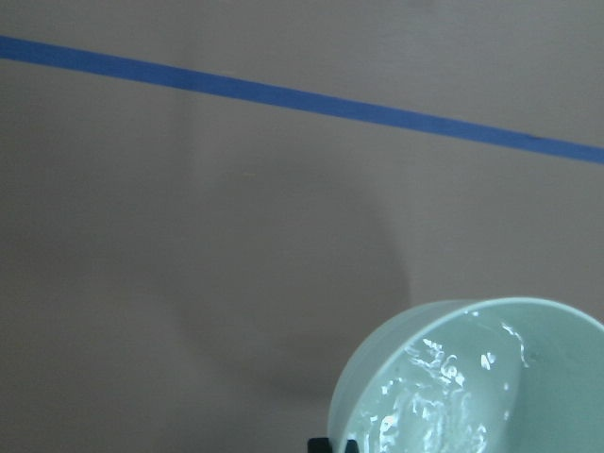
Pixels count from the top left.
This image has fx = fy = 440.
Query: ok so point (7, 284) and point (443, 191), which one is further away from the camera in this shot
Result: point (443, 191)
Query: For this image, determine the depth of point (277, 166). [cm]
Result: 23 cm
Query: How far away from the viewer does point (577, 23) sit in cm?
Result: 26 cm
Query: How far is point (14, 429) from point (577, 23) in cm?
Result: 38 cm
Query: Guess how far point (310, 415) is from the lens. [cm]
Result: 24 cm
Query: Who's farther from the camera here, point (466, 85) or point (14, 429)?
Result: point (466, 85)
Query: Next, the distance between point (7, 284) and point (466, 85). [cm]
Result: 26 cm
